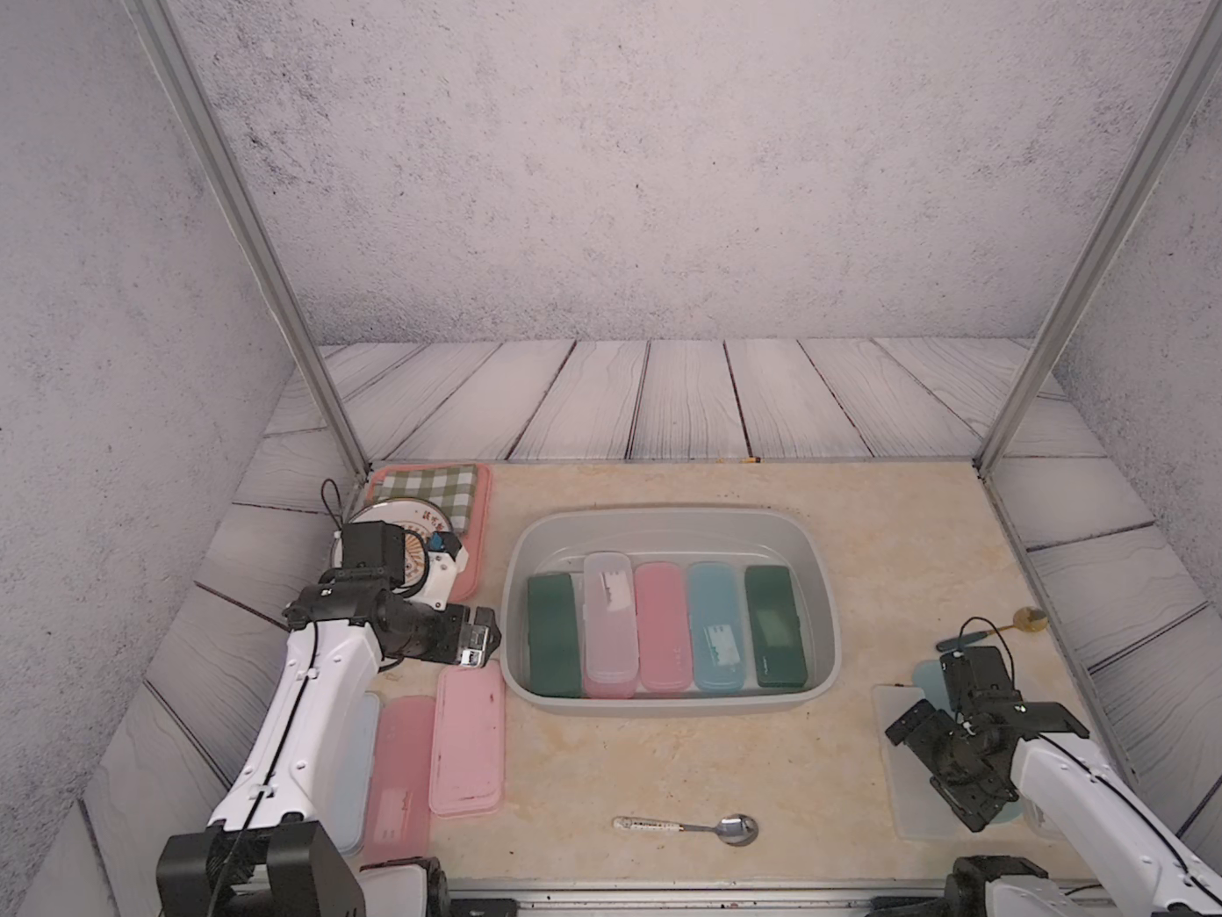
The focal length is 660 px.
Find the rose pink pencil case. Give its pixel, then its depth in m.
(397, 812), 0.824 m
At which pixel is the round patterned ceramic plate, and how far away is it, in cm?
(415, 518), 112.1 cm
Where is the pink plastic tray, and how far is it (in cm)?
(483, 476), 120.8 cm
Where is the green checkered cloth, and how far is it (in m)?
(453, 490), 1.175 m
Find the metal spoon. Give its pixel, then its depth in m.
(737, 829), 0.802 m
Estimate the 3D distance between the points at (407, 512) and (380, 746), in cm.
39.7
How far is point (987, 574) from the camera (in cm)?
107.5
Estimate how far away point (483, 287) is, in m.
1.008
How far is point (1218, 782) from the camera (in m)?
0.783
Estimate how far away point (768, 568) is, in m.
1.060
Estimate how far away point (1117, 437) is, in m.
0.939
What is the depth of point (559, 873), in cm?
79.6
